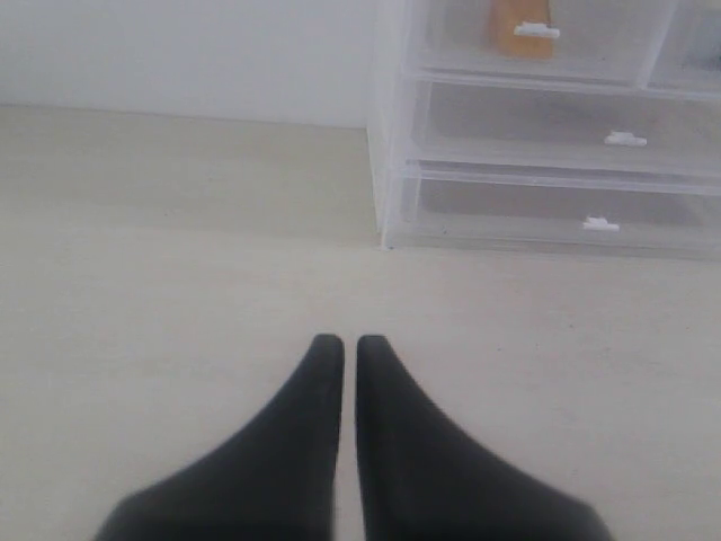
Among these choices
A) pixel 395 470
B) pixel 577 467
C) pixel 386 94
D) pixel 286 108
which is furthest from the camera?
pixel 286 108

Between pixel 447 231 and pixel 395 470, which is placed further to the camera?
pixel 447 231

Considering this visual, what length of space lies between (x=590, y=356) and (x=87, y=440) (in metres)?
0.306

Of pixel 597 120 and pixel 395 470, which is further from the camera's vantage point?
pixel 597 120

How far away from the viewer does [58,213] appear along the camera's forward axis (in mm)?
449

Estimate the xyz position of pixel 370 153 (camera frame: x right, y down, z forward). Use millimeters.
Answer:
(12, -92, 556)

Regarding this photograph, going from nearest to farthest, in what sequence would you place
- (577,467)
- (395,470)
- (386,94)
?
(395,470)
(577,467)
(386,94)

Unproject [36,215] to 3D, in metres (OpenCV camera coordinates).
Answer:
(-0.255, -0.023, 0.444)

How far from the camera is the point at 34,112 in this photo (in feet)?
1.954

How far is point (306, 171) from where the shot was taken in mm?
534

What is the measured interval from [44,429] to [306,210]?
0.839 ft

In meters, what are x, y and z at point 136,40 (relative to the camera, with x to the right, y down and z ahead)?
(-0.212, -0.197, 0.536)

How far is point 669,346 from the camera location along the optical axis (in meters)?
0.385

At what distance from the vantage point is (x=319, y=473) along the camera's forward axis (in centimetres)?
6.5

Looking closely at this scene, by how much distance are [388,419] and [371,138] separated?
46.5 centimetres

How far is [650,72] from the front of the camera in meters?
0.376

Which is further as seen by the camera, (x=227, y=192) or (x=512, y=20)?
(x=227, y=192)

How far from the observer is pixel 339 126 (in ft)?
1.962

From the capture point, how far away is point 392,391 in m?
0.089

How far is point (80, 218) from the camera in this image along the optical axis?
0.447 m

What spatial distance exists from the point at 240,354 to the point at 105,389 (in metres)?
0.076

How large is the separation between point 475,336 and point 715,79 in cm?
25.0
